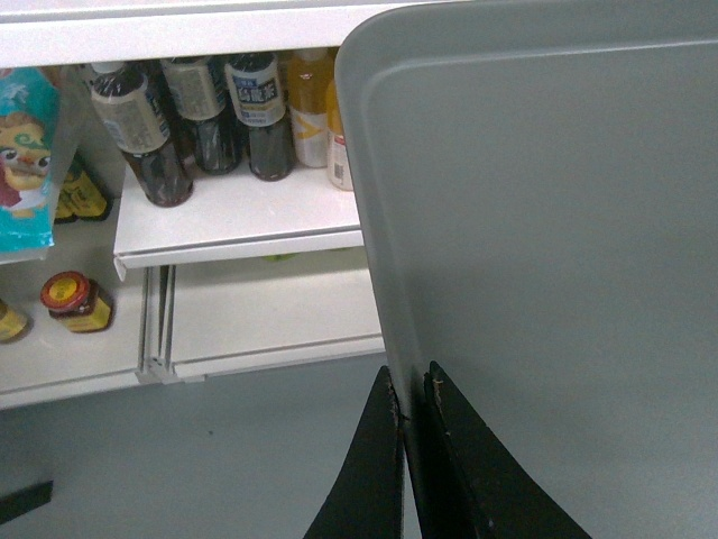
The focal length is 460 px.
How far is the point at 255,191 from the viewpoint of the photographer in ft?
2.126

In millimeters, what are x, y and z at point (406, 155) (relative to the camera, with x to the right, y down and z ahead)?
(12, -37, 137)

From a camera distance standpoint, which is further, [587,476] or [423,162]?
[423,162]

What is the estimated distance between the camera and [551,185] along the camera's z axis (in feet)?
0.431

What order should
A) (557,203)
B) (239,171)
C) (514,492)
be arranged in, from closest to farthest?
1. (514,492)
2. (557,203)
3. (239,171)

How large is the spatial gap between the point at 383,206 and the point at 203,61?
49.3 cm

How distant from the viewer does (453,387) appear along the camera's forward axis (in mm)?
86

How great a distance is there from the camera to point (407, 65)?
15.2 centimetres

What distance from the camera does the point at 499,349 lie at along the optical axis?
10.8 centimetres

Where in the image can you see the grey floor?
(203, 450)

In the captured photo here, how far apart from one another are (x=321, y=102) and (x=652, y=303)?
20.50 inches

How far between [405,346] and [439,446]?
2.6cm

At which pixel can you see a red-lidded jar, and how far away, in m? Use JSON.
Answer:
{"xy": [73, 301], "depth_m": 0.722}

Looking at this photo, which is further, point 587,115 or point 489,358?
point 587,115

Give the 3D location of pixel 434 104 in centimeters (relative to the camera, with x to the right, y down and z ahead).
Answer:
(2.2, -5.5, 14.6)

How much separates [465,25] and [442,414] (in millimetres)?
128

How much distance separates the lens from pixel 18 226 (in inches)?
20.01

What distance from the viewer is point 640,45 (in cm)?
15.8

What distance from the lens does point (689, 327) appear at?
11.0 centimetres
